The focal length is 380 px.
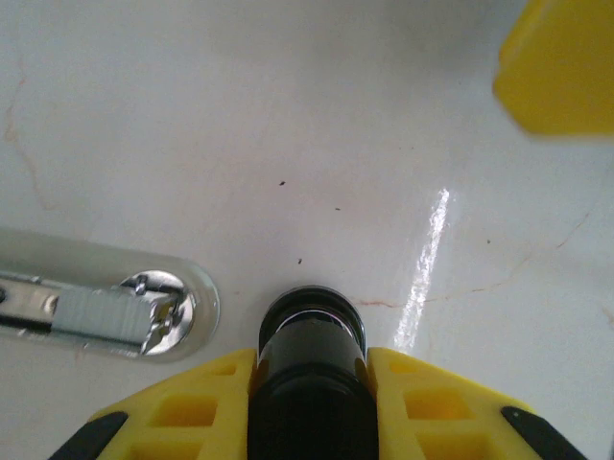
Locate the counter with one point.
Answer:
[335, 115]

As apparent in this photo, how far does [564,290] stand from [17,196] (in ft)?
0.71

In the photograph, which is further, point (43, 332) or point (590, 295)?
point (590, 295)

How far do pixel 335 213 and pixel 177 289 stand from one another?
0.06m

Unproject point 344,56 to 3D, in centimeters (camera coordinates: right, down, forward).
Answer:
(1.5, -6.9, 15.0)

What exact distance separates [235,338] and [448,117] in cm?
12.2

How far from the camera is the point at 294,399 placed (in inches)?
2.77

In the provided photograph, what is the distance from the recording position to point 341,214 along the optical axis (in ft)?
0.48

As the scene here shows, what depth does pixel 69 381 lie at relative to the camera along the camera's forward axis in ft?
0.43

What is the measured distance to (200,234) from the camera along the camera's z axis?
0.14 meters

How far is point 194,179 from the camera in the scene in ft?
0.46

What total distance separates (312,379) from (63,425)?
0.11 m

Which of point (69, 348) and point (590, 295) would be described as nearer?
point (69, 348)

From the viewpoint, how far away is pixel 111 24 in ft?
0.45

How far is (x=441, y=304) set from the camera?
151mm

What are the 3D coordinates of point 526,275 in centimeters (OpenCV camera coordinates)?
(9.2, 1.9, 15.7)

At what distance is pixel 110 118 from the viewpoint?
0.449 ft

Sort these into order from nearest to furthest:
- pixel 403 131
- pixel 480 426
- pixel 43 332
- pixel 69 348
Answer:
1. pixel 480 426
2. pixel 43 332
3. pixel 69 348
4. pixel 403 131
